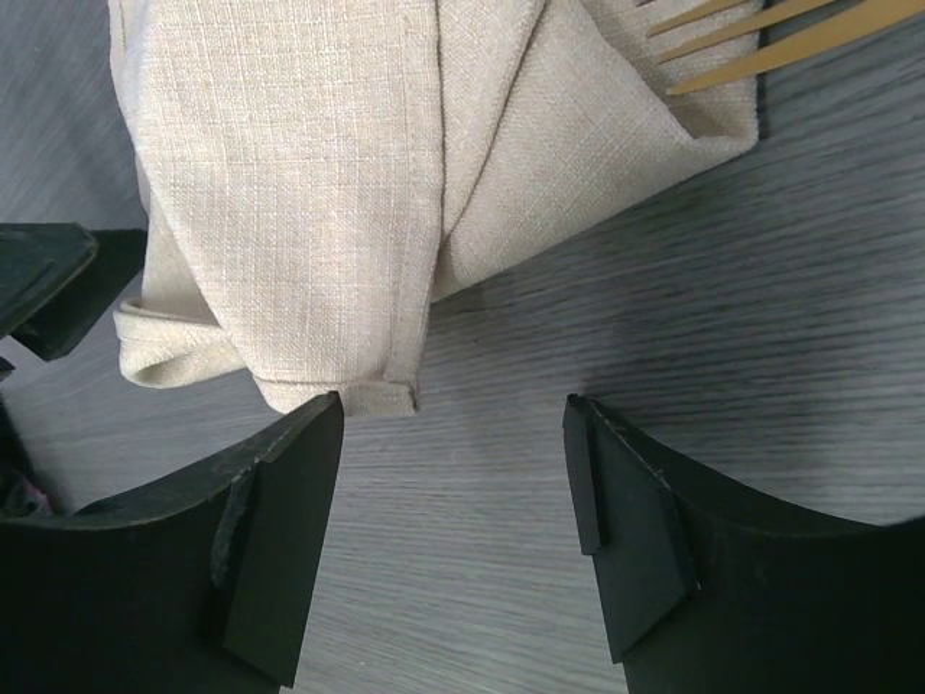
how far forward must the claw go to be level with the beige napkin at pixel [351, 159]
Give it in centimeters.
around 5.5 cm

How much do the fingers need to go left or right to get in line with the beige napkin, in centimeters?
left by 2.8 cm

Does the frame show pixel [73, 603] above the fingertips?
no

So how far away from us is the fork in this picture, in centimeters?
around 9.6 cm

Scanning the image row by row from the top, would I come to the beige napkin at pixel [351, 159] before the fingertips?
yes

